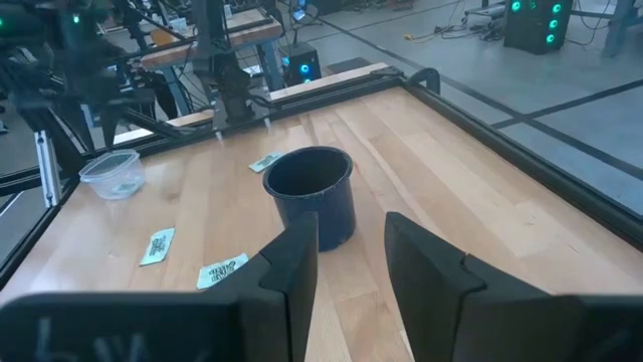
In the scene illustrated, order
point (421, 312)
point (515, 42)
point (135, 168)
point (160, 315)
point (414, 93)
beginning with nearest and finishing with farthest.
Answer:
point (160, 315) → point (421, 312) → point (135, 168) → point (414, 93) → point (515, 42)

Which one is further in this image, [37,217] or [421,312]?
[37,217]

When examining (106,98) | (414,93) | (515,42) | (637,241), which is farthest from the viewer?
(515,42)

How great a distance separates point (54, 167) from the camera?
0.62m

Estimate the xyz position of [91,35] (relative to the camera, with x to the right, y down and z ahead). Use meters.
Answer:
(-0.333, -0.211, 0.470)

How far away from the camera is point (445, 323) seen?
0.212 feet

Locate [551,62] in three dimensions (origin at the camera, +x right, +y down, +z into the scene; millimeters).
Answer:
(2068, -1052, 2889)

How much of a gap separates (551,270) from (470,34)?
4424 millimetres

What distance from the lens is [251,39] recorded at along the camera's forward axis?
1.92 meters

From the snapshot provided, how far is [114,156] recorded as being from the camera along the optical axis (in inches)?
23.29

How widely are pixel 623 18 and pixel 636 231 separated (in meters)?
3.54

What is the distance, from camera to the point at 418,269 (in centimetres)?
7.7

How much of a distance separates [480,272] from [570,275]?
0.32 m

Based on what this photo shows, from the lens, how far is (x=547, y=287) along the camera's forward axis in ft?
0.96

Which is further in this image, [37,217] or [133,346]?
[37,217]

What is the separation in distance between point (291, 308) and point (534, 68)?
3.53 meters

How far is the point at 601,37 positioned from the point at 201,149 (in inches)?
155.28

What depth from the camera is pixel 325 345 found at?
28.9 centimetres

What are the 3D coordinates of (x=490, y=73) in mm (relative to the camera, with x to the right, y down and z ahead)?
(1548, -966, 2936)

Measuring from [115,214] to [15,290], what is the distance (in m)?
0.15

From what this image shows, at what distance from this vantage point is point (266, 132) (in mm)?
681

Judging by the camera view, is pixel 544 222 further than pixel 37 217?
No

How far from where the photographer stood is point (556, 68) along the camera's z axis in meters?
2.77
